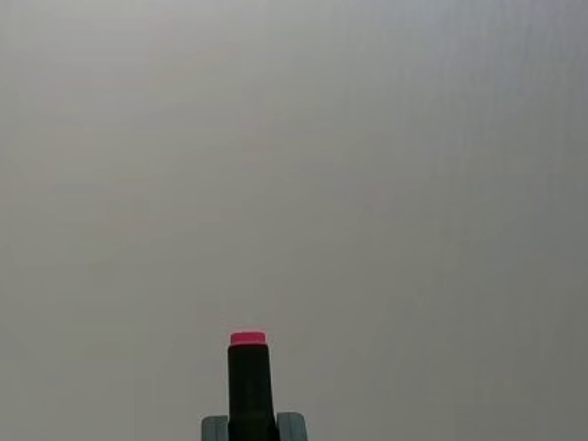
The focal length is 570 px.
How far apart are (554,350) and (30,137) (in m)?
0.46

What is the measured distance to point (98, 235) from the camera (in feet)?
1.52

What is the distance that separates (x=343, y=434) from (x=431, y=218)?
0.15 metres

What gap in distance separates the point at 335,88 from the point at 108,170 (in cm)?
20.2

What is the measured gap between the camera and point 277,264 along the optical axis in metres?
0.40

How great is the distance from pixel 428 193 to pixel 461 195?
2.0cm

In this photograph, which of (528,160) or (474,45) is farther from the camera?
(474,45)

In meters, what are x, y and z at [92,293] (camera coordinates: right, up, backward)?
(-0.167, -0.060, -0.454)

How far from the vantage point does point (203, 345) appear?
406mm

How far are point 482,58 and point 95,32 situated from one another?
336 millimetres

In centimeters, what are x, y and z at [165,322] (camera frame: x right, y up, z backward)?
(-9.9, -7.8, -42.3)

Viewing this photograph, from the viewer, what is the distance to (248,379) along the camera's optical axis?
153mm

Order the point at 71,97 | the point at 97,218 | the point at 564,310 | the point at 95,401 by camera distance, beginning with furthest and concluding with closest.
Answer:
the point at 71,97
the point at 97,218
the point at 95,401
the point at 564,310

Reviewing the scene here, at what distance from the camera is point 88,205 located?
47.6 cm

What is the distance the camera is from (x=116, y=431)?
1.361 ft

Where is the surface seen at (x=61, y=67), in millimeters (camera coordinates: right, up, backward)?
(-218, 144, -524)

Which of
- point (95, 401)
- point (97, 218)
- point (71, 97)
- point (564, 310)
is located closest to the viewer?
point (564, 310)

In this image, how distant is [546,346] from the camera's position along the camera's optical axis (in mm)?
328

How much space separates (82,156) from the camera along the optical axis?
49.1 centimetres

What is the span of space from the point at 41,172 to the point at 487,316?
0.39 metres

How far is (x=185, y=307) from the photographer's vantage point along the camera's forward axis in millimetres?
419

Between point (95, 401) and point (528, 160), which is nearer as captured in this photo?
point (528, 160)

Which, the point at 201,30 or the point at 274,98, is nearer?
the point at 274,98
